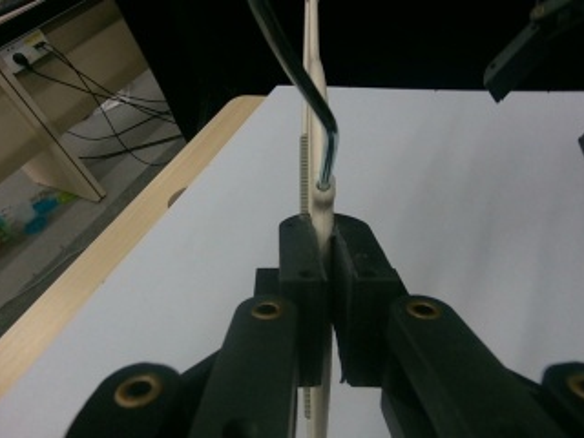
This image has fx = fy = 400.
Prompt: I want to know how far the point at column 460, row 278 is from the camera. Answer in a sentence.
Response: The point at column 460, row 278 is at a depth of 32.5 centimetres.

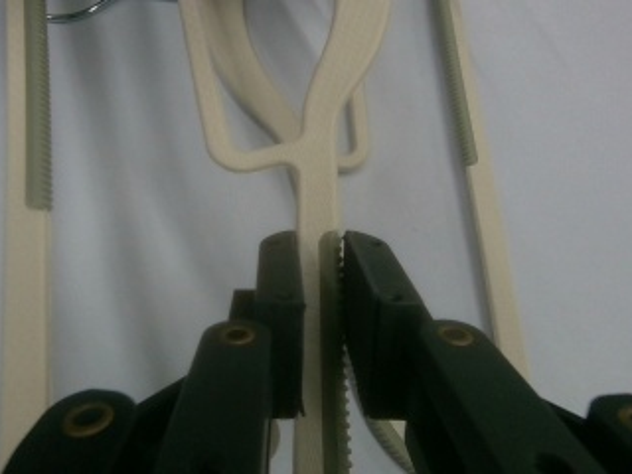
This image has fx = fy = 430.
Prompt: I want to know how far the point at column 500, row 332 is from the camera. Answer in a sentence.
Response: The point at column 500, row 332 is at a depth of 18.8 centimetres.

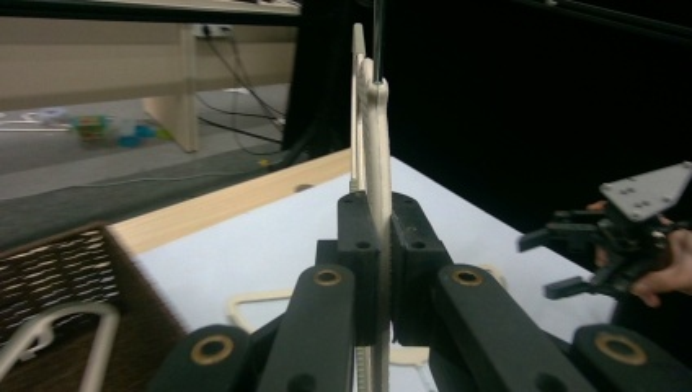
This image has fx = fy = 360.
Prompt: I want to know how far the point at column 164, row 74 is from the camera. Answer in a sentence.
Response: The point at column 164, row 74 is at a depth of 150.4 centimetres.

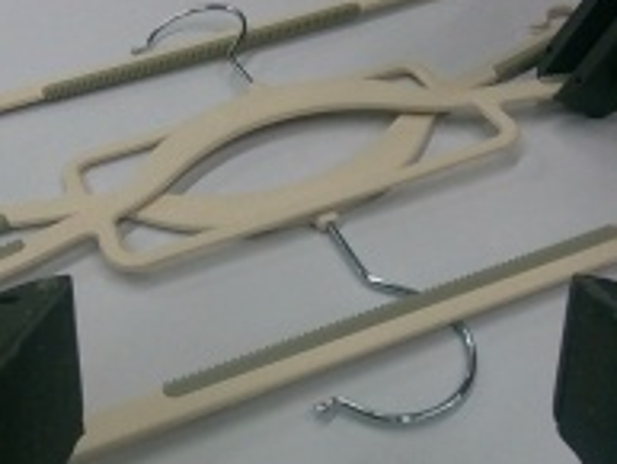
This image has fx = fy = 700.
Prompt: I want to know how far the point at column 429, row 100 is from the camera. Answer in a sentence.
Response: The point at column 429, row 100 is at a depth of 28.4 centimetres.

